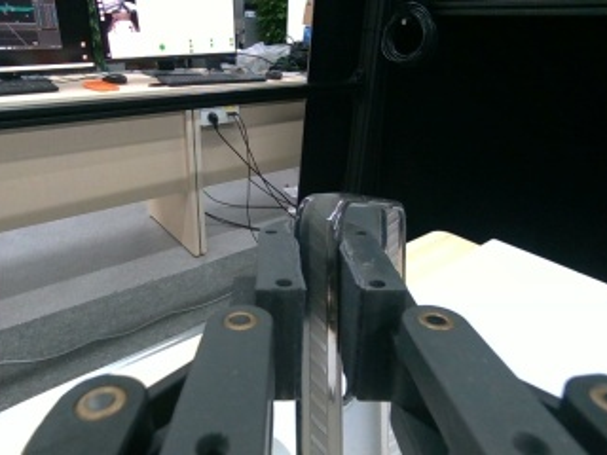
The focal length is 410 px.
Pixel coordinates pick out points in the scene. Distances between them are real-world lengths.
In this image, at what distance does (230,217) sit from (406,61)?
1.24 meters

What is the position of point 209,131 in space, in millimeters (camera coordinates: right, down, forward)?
(-383, -388, 1652)

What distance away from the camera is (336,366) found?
9.3 centimetres

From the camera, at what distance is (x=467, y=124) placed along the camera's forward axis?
4.175 feet

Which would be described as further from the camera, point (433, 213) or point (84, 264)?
point (84, 264)

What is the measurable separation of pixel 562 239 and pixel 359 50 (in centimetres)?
87.0

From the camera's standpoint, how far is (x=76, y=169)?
141.0 centimetres

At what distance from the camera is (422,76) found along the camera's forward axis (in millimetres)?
1341

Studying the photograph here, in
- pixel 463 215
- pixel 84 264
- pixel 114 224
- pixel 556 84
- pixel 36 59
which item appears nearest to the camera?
pixel 556 84

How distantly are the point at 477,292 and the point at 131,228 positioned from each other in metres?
1.91

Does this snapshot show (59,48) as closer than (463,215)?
No

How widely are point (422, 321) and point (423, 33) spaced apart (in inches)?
53.75

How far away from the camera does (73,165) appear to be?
4.586 feet

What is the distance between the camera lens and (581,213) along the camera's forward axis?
1112 mm

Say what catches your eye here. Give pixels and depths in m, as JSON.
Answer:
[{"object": "dark phone case", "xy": [323, 313], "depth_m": 0.096}]

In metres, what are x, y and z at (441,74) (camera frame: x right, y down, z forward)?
(0.421, -0.470, 1.293)

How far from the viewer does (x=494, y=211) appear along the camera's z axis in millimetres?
1279

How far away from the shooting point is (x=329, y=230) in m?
0.10
